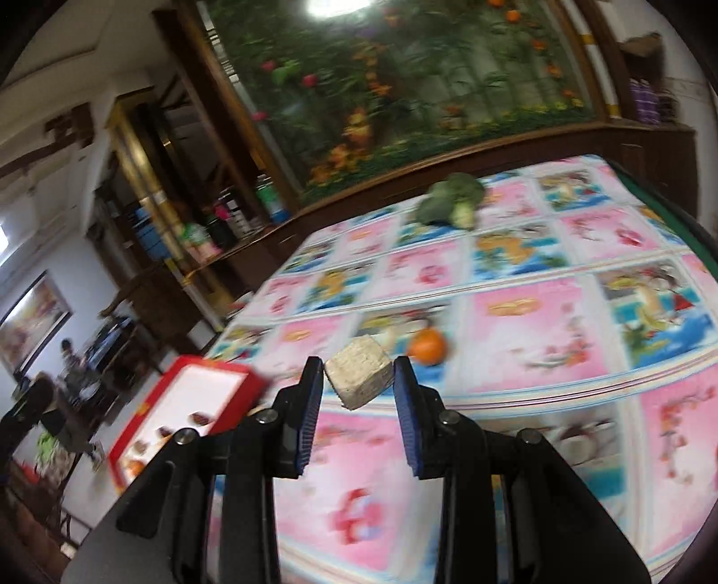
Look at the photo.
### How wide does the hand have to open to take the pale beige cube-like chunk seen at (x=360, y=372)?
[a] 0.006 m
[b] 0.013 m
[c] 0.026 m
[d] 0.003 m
c

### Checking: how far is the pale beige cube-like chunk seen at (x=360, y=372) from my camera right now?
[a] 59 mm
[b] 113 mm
b

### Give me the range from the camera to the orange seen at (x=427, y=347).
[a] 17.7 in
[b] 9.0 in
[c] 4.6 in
b

